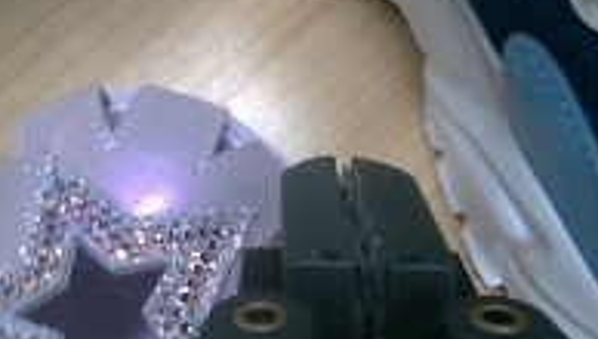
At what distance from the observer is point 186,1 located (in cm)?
16.2

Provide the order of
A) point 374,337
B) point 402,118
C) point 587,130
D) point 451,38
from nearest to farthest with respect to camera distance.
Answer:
1. point 374,337
2. point 587,130
3. point 451,38
4. point 402,118

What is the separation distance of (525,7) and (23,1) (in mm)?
112

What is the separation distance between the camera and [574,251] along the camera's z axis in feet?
0.399

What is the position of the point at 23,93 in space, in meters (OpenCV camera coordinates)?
(-0.061, -0.017, 0.150)

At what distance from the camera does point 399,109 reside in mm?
158

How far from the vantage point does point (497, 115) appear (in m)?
0.131

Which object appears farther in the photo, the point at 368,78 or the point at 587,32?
the point at 368,78

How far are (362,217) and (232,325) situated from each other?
3.0 cm

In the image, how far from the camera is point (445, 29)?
13.8cm

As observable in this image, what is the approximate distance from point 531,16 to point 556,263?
4.7 centimetres

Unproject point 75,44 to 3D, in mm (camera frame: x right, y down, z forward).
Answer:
(-51, -28, 156)

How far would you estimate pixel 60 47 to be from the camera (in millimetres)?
155

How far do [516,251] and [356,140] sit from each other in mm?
44

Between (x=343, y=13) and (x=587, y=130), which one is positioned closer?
(x=587, y=130)

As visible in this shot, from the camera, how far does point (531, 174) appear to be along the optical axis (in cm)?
12.5

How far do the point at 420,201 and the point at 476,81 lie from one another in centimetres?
4.5

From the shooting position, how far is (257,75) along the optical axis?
0.515 feet

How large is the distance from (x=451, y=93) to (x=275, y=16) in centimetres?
4.7

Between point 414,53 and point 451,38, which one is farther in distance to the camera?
point 414,53

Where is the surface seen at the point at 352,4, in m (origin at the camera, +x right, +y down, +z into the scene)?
(0.013, -0.040, 0.166)

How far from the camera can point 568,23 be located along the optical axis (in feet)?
0.339

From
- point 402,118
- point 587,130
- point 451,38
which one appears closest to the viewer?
point 587,130
